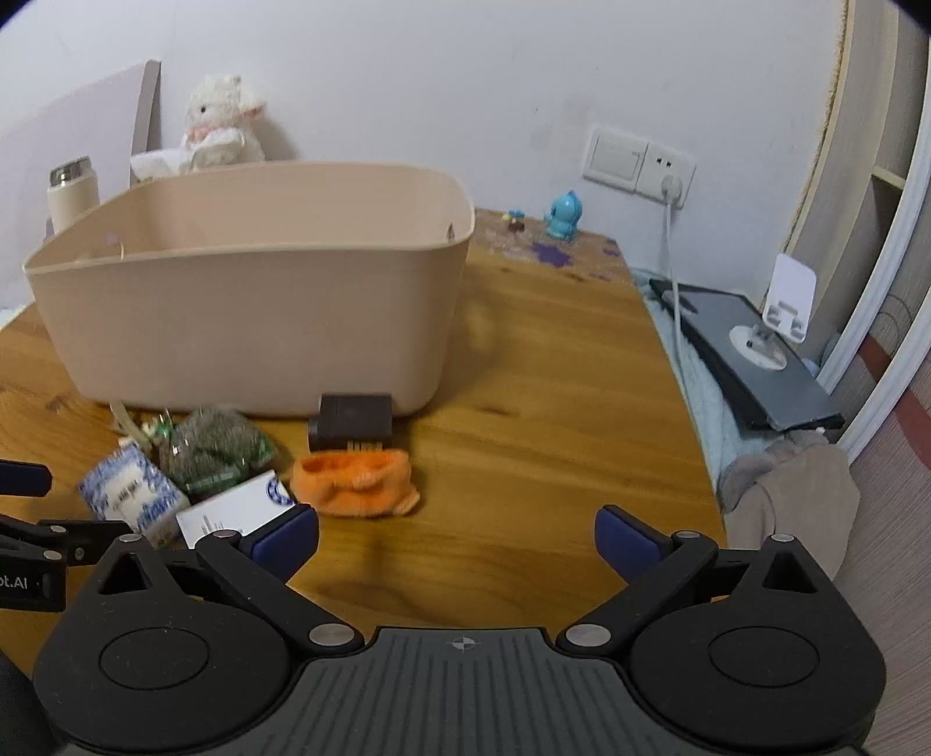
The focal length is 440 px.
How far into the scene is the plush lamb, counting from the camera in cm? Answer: Roughly 46.2 cm
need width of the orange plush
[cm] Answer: Roughly 3.2 cm
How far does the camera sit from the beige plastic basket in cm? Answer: Roughly 18.4 cm
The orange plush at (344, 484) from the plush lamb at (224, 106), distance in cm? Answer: Roughly 63.2 cm
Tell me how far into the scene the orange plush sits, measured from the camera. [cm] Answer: Roughly 19.9 cm
